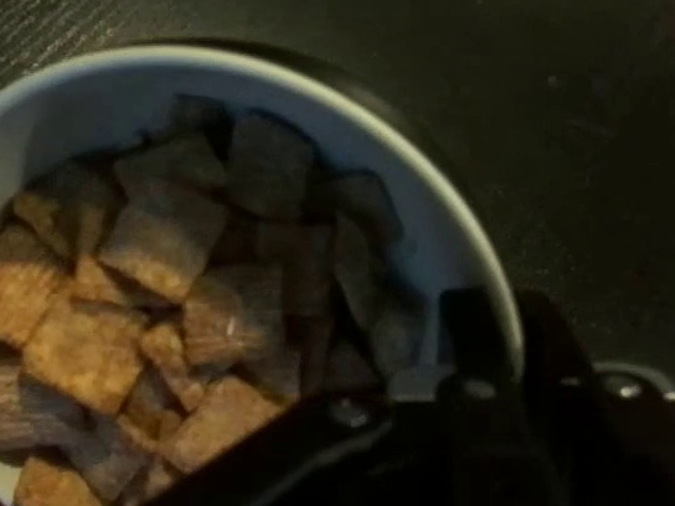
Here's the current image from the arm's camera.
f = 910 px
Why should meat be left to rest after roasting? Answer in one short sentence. Resting helps the meat keep more of its juices when it is cut.
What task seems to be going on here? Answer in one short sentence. The gripper seems to be grasping or moving a bowl of food by its rim.
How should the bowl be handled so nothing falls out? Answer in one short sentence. Grip the rim firmly and keep the bowl level while moving it slowly.
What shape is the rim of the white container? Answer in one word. Round
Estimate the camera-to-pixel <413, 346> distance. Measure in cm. 18.7 cm.
